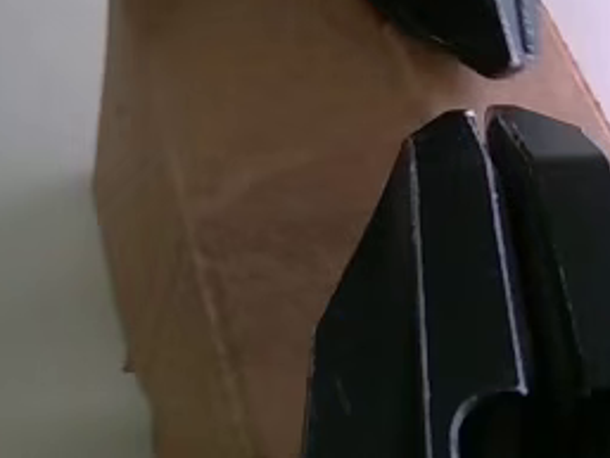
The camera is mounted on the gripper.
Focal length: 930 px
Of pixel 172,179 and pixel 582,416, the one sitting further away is pixel 172,179.
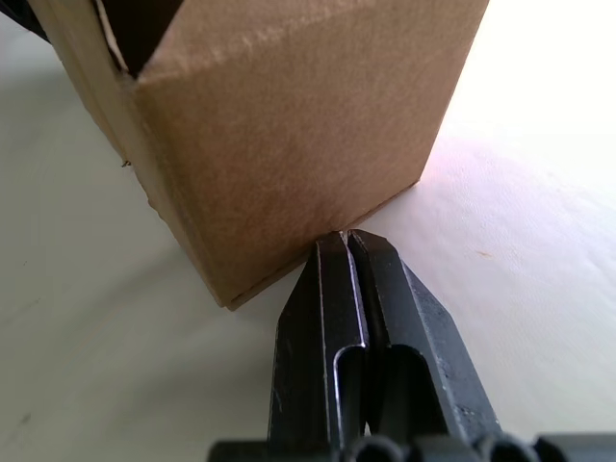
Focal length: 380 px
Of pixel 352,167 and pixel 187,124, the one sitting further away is pixel 352,167.
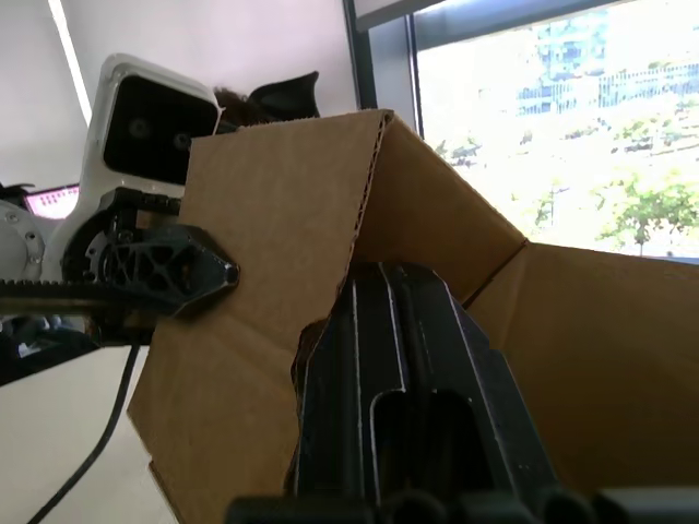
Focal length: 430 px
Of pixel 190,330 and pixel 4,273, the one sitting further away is pixel 4,273.
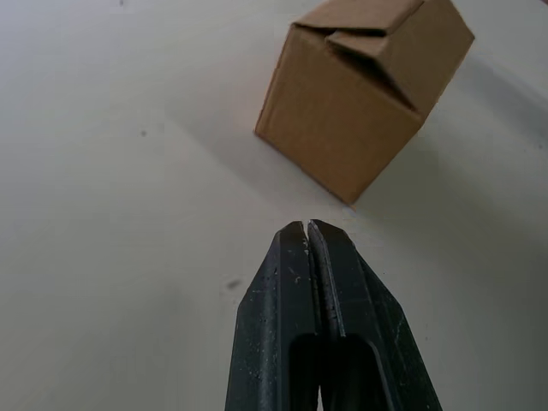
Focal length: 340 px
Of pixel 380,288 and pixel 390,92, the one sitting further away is pixel 390,92.
